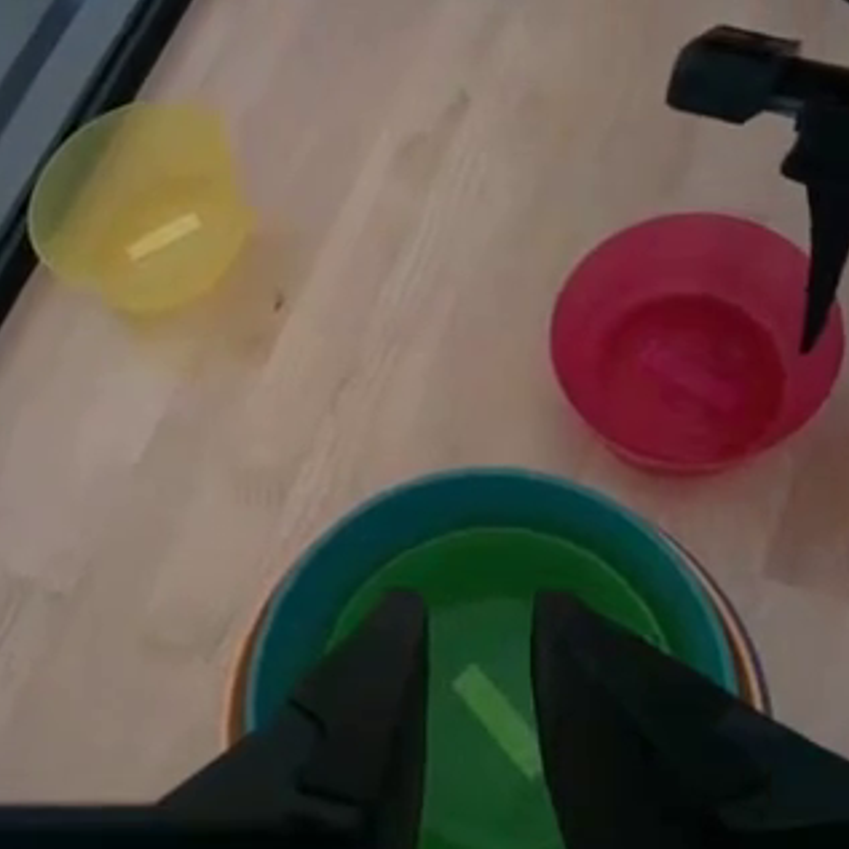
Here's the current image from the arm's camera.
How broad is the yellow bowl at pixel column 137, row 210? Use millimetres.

Side to side, the width of the yellow bowl at pixel column 137, row 210 is about 116 mm.

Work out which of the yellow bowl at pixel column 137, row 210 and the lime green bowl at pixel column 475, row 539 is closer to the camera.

Out of the yellow bowl at pixel column 137, row 210 and the lime green bowl at pixel column 475, row 539, closest to the camera is the lime green bowl.

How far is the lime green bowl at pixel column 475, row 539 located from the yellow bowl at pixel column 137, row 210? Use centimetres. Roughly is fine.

The estimated distance from the yellow bowl at pixel column 137, row 210 to the lime green bowl at pixel column 475, row 539 is 32 cm.

